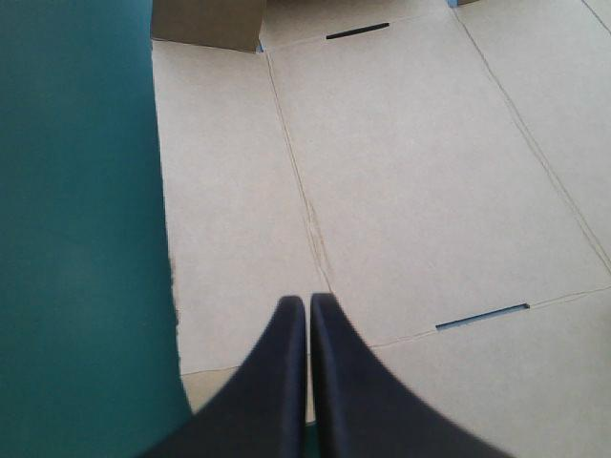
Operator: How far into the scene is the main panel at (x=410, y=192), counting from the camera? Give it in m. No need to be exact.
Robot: About 0.35 meters from the camera.
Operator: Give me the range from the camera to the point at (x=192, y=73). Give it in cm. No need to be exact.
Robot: Estimated at 43 centimeters.
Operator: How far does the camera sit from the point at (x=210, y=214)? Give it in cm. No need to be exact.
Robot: The camera is 36 centimeters from the point at (x=210, y=214).
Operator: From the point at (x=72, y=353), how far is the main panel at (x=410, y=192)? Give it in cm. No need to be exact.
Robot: Approximately 26 centimeters.
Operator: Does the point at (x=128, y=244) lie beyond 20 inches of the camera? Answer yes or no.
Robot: No.
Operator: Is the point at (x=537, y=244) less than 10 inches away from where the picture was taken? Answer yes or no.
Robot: No.
